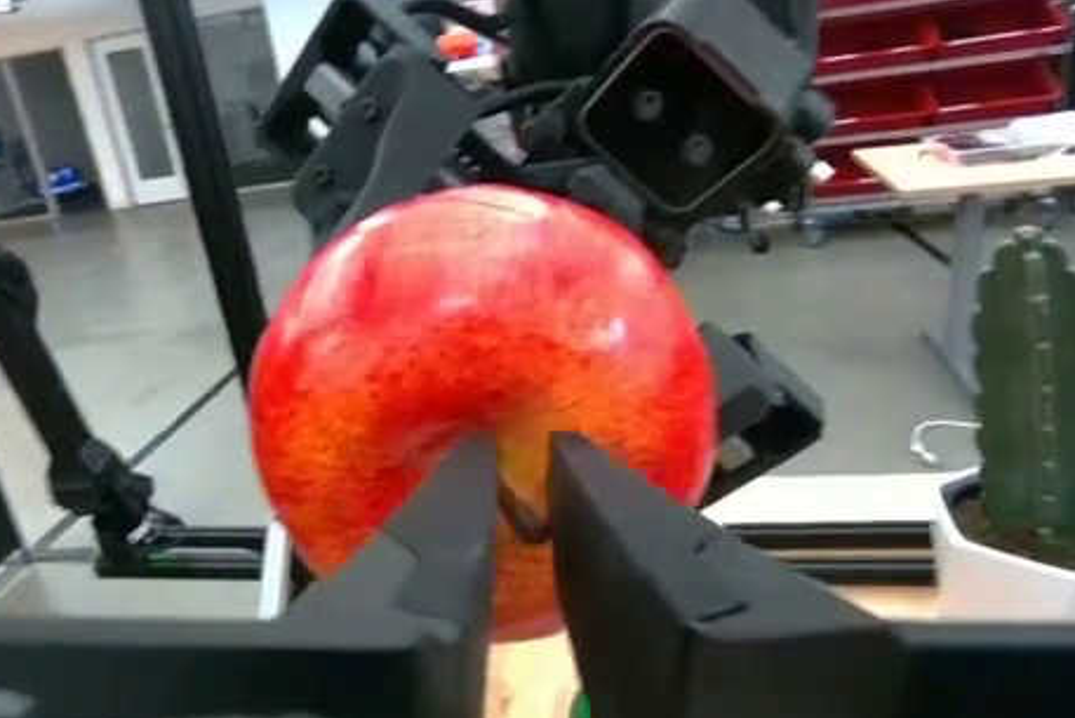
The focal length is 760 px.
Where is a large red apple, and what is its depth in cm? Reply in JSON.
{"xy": [483, 316], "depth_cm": 10.6}
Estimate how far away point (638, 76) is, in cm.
20.1
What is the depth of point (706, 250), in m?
4.424
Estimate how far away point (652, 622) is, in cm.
6.6
